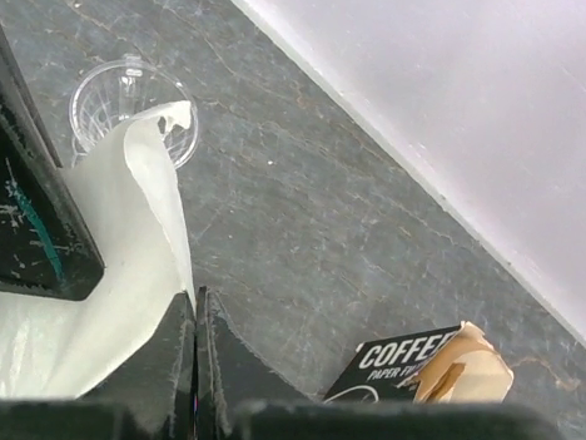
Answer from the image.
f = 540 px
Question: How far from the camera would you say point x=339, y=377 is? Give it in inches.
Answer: approximately 19.9 inches

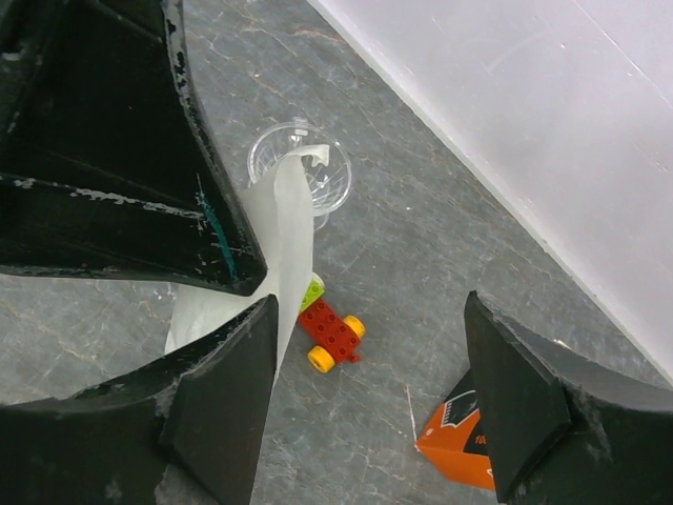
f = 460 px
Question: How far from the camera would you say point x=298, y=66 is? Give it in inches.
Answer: approximately 23.8 inches

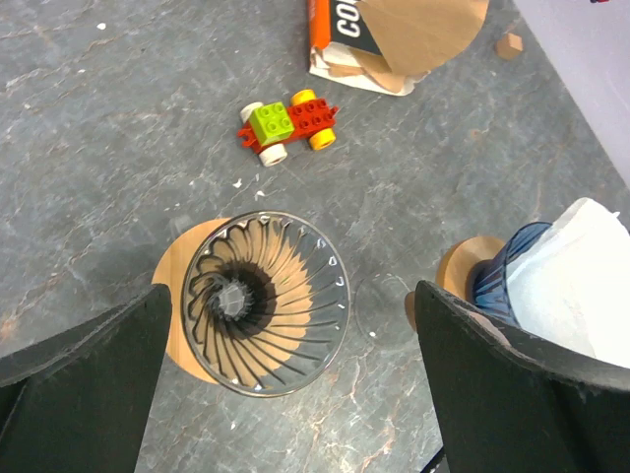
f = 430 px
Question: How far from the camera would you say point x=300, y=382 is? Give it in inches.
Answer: approximately 10.0 inches

